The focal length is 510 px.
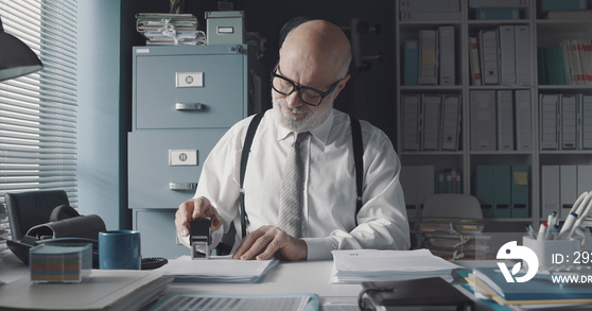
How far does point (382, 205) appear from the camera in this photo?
1.61 m

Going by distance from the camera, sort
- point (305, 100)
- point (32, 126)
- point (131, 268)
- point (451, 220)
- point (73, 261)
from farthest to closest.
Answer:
1. point (451, 220)
2. point (32, 126)
3. point (305, 100)
4. point (131, 268)
5. point (73, 261)

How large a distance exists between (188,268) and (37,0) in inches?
76.1

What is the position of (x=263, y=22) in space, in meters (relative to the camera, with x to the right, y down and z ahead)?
(-0.24, -0.97, 3.72)

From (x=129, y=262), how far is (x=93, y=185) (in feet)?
5.67

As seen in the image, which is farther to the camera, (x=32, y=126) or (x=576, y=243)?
(x=32, y=126)

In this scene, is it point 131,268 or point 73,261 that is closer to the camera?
point 73,261

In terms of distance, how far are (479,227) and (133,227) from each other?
2.04 metres

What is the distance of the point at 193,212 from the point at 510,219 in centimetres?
257

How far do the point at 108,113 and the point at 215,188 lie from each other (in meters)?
1.15

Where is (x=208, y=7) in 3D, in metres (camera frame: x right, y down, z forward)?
(-0.64, -1.08, 3.74)

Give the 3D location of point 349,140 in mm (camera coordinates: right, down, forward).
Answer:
(187, -52, 1766)

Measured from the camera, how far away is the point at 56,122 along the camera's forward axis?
2.55 m

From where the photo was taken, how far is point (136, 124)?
252 cm

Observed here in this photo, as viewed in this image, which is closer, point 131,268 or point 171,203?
point 131,268

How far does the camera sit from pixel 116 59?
8.63 ft

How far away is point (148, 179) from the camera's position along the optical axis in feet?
8.20

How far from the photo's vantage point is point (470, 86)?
3279 millimetres

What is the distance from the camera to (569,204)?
3.27 metres

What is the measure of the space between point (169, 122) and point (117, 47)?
1.66 feet

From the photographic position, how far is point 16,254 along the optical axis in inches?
46.9

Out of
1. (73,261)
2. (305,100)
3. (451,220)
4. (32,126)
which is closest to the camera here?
(73,261)

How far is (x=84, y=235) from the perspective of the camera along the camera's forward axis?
53.8 inches
